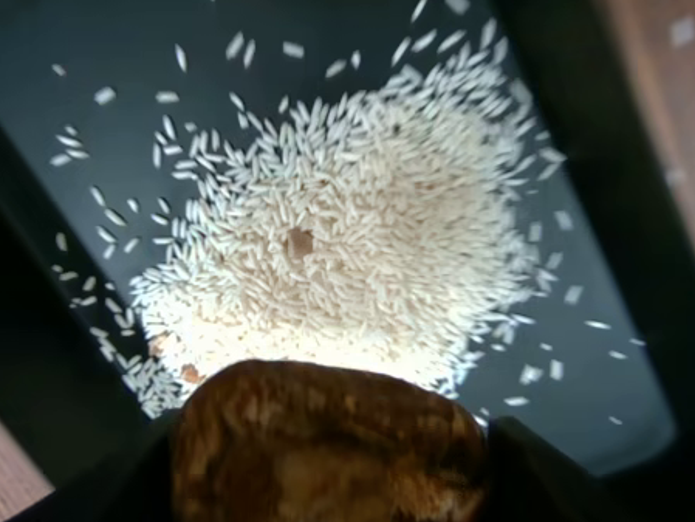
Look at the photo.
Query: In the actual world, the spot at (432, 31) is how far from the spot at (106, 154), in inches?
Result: 4 in
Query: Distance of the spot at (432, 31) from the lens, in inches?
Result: 5 in
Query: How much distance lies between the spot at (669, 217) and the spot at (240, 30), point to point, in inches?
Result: 5 in
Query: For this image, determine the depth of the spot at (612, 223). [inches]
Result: 6 in
